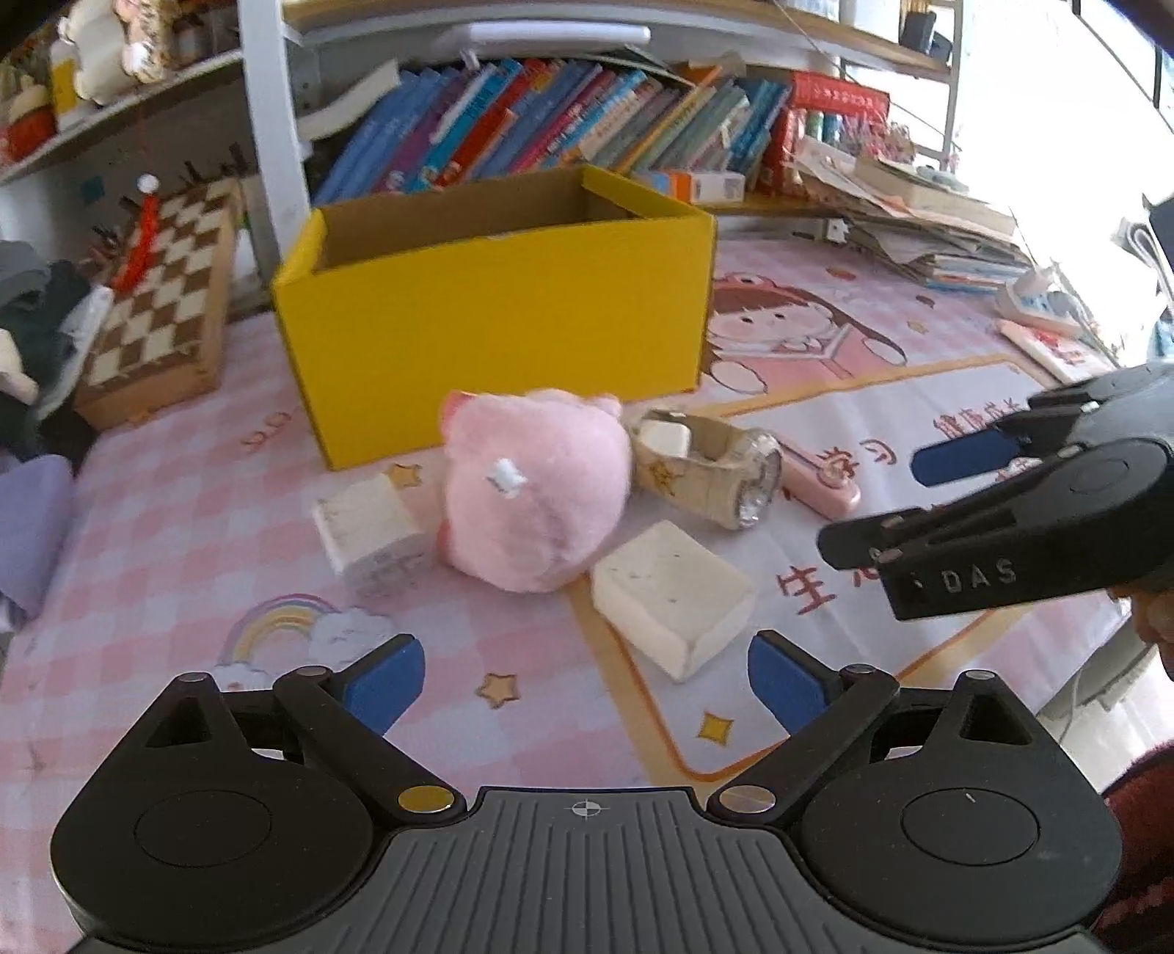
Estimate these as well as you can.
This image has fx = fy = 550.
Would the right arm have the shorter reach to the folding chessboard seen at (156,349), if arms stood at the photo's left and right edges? No.
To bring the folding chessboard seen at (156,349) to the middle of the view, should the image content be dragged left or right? Right.
